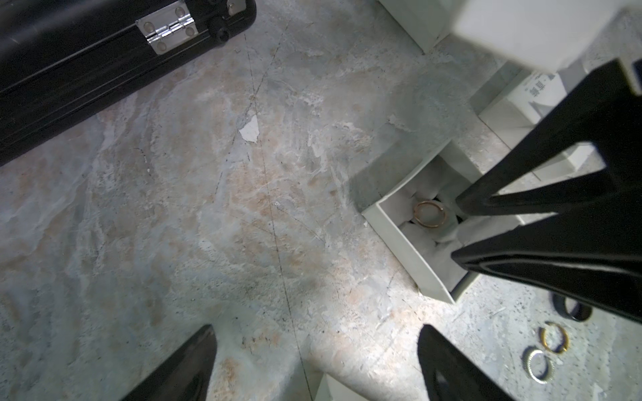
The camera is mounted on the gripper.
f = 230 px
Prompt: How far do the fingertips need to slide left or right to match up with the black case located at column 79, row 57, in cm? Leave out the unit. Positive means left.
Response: 14.1

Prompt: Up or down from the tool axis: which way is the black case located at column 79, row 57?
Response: up

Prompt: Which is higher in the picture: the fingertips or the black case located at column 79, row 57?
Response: the black case located at column 79, row 57

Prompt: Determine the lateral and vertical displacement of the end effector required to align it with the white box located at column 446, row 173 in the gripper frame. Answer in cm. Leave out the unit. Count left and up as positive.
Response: (-9.4, 3.4)

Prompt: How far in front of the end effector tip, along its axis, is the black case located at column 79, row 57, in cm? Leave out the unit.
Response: 9.4

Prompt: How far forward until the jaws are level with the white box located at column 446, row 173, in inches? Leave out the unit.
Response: 3.6

